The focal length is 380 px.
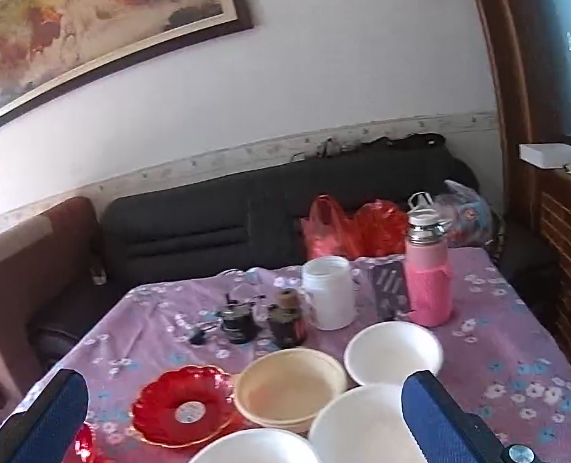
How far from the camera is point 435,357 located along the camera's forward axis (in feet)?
1.498

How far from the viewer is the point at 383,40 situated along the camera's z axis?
1.688m

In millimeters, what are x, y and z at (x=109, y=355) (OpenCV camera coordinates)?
(-348, 244, 665)

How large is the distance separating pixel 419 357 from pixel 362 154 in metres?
1.367

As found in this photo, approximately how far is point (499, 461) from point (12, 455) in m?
0.110

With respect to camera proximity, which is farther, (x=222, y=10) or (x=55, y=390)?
(x=222, y=10)

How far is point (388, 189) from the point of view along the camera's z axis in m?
1.626

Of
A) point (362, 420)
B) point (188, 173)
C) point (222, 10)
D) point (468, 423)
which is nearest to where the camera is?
point (468, 423)

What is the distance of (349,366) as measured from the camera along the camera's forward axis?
1.567ft

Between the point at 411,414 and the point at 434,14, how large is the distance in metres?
2.062

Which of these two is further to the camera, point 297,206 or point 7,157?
point 7,157

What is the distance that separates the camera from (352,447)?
0.381 metres

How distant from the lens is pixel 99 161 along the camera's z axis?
1.984 meters

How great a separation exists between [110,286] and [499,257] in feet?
5.719

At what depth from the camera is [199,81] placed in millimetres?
1817

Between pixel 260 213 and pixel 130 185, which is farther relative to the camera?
pixel 130 185

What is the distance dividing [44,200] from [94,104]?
0.731m

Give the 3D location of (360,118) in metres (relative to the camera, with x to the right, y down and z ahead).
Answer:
(0.381, -0.571, 1.828)

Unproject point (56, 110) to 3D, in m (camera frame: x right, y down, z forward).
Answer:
(-1.340, -0.759, 1.890)

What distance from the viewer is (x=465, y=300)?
63.2 centimetres

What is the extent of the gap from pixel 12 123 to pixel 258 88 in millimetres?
1619

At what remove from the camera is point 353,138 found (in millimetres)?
1852

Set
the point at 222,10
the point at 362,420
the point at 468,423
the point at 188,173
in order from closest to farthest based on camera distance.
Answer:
the point at 468,423, the point at 362,420, the point at 222,10, the point at 188,173
